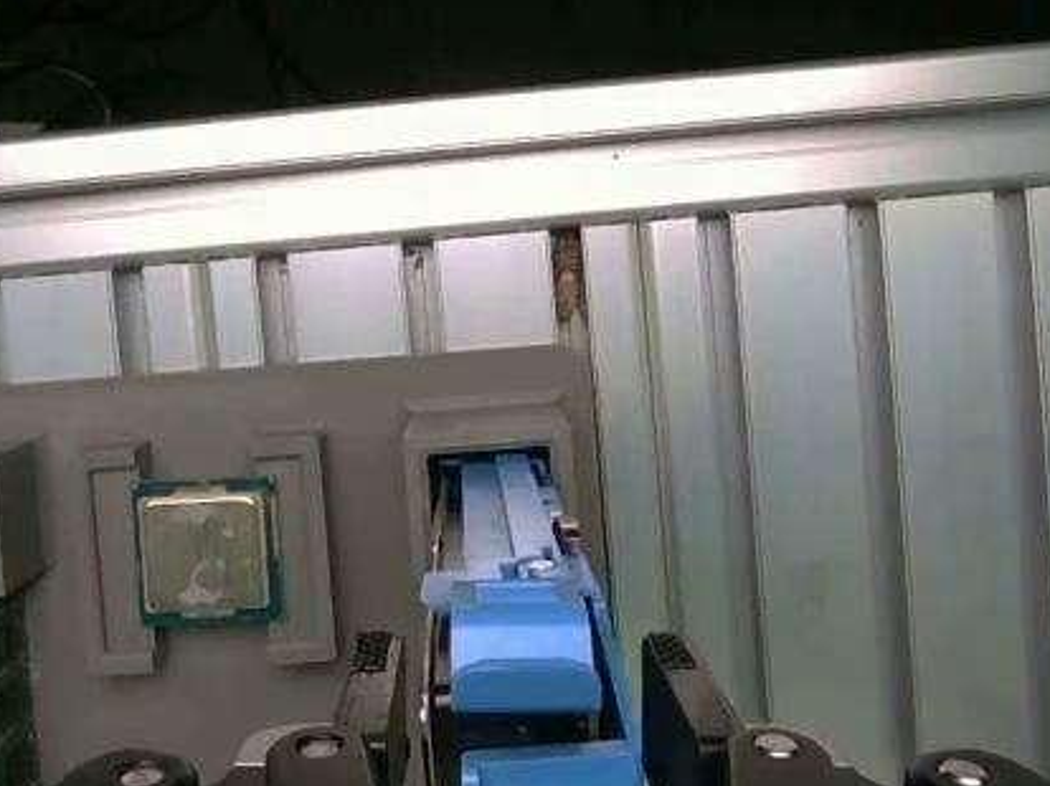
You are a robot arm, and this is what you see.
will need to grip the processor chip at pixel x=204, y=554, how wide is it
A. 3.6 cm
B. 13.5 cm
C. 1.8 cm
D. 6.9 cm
A.
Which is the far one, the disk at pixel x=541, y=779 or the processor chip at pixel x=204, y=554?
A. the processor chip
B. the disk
A.
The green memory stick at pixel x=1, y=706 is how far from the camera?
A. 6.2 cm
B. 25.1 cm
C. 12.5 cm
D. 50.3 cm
B.
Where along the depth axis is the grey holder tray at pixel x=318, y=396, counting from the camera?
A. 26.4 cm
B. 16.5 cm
A.
